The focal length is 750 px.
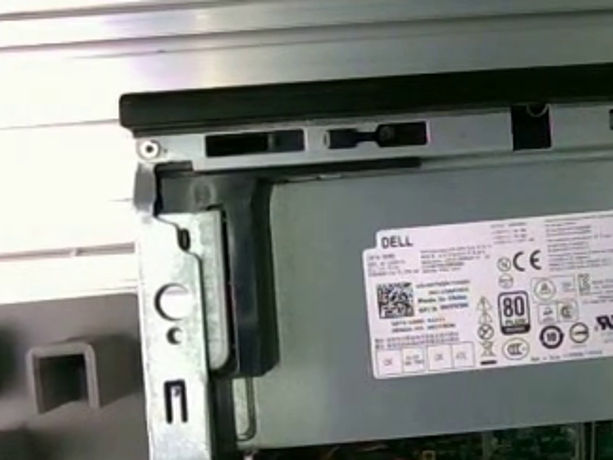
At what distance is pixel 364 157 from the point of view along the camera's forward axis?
0.207 metres

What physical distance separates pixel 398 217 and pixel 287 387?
0.192 ft

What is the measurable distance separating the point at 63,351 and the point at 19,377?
0.056 metres

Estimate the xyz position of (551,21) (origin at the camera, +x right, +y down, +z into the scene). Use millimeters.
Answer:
(123, -105, 368)

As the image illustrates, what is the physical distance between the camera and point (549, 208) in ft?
0.689

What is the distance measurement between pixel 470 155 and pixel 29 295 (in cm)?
26.5

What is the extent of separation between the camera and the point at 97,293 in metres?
0.387

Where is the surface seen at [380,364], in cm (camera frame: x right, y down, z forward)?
(2.1, 3.9, 21.4)

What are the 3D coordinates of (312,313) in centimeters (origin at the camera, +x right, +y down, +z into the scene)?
(0.2, 2.4, 21.6)

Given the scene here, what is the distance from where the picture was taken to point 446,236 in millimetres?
213

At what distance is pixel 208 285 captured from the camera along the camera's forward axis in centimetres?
20.7

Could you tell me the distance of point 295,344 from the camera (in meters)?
0.217

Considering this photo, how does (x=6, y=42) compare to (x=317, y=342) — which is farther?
(x=6, y=42)

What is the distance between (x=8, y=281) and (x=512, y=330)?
0.903 ft

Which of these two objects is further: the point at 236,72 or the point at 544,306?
the point at 236,72

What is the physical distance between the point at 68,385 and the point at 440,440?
0.176m

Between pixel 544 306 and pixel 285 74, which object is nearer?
pixel 544 306

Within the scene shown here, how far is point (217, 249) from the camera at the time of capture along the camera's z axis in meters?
0.207

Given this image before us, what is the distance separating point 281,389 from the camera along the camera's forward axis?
21.7 centimetres

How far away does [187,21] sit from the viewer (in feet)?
1.275

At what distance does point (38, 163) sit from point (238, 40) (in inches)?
4.57
